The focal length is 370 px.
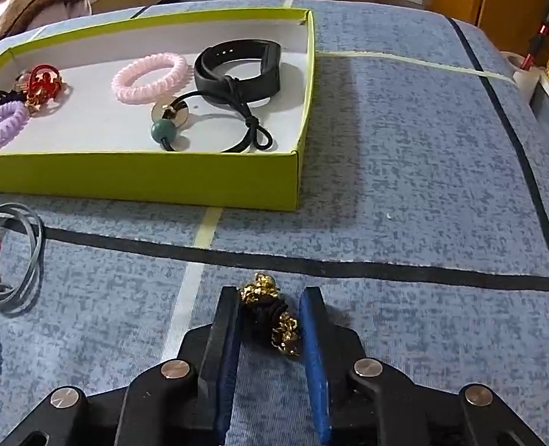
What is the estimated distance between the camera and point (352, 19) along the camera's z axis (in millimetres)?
266

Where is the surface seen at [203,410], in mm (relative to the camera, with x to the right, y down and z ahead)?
(-15, 40, 69)

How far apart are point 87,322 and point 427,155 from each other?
0.554ft

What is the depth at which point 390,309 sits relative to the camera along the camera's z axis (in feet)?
0.398

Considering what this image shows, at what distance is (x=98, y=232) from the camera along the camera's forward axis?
0.487 ft

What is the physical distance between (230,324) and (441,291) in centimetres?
7.8

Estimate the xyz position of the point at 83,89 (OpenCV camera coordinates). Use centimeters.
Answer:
(-13.8, -9.5, 22.4)

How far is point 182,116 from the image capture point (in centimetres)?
18.5

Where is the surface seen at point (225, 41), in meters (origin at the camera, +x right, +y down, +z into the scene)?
(-0.034, -0.127, 0.232)

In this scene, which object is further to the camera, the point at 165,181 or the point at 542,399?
the point at 165,181

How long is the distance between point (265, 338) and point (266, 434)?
3.3cm

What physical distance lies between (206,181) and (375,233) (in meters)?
0.070

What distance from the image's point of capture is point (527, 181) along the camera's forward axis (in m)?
0.153

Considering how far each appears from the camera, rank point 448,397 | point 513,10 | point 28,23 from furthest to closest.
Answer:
1. point 513,10
2. point 28,23
3. point 448,397

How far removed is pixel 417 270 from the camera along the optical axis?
13.0 cm

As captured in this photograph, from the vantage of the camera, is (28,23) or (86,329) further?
(28,23)

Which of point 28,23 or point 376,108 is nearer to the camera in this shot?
point 376,108

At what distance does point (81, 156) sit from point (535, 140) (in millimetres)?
240

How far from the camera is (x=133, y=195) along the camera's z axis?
0.153m

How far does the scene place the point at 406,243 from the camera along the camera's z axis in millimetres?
138

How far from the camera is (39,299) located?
129mm

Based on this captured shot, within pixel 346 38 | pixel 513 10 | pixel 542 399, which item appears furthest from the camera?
pixel 513 10

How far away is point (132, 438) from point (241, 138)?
14.9 centimetres
